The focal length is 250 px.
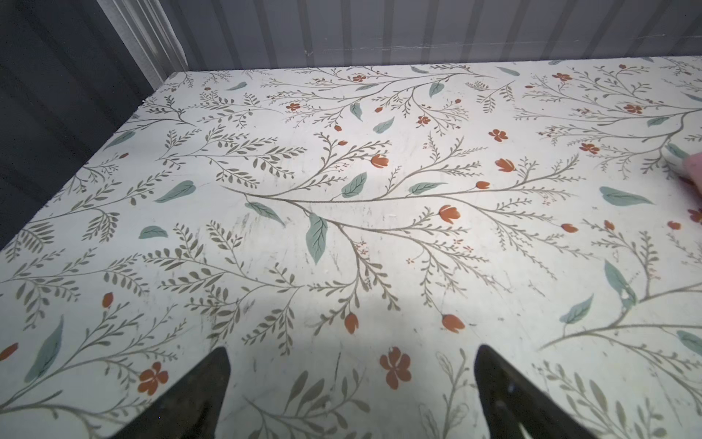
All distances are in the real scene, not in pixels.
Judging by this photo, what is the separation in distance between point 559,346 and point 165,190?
0.294 m

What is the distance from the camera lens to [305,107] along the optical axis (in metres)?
0.276

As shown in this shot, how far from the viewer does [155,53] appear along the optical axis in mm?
346

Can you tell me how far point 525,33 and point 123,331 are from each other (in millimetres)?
511

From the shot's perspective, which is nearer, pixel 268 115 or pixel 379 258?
pixel 379 258

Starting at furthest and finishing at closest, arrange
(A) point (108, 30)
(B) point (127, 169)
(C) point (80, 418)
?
1. (A) point (108, 30)
2. (B) point (127, 169)
3. (C) point (80, 418)

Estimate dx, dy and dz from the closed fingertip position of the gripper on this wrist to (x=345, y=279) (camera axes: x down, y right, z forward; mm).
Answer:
(-15, -3, 63)

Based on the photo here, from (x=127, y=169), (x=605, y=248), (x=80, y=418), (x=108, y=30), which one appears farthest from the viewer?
(x=108, y=30)

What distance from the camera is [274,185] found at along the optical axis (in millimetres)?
208

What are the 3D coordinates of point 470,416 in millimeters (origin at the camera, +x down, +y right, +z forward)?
(87, 56, 116)

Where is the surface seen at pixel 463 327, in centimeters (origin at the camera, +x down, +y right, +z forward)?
(5.7, 6.3, 13.8)

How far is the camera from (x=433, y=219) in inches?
7.11

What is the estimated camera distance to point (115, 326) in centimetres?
14.7

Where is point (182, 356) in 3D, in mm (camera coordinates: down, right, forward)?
(71, -93, 136)

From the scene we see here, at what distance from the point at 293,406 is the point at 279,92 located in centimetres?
29.5

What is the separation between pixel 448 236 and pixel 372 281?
0.063 m

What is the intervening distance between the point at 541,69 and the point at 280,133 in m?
0.322

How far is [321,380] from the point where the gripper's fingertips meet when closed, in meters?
0.045

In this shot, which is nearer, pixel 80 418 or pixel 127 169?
pixel 80 418

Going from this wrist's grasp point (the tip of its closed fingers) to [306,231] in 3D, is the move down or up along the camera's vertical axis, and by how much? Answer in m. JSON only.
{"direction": "up", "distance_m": 0.042}

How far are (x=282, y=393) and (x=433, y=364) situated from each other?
0.079 m

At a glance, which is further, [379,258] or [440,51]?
[440,51]

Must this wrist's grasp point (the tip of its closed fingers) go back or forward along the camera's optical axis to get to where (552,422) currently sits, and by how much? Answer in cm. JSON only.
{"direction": "back", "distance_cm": 3.3}

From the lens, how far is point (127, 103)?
1.053ft

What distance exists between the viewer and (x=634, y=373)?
122 millimetres

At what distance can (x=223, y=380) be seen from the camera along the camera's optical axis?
0.092 metres

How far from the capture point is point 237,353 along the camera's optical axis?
0.445 ft
